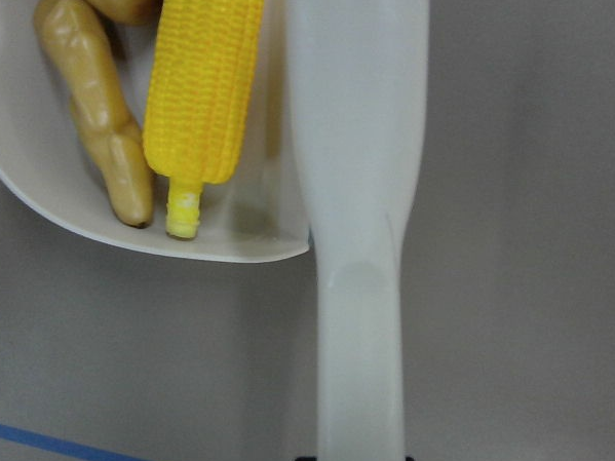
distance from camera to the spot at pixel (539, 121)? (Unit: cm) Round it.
About 24 cm.

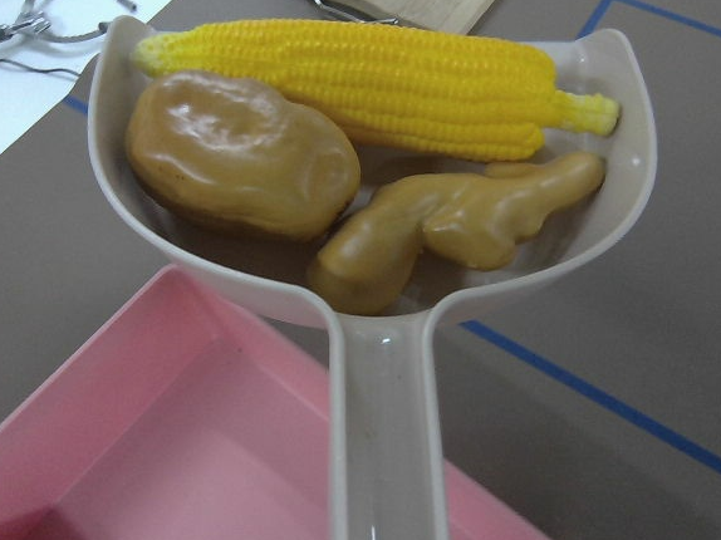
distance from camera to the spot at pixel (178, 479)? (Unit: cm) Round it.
About 38 cm.

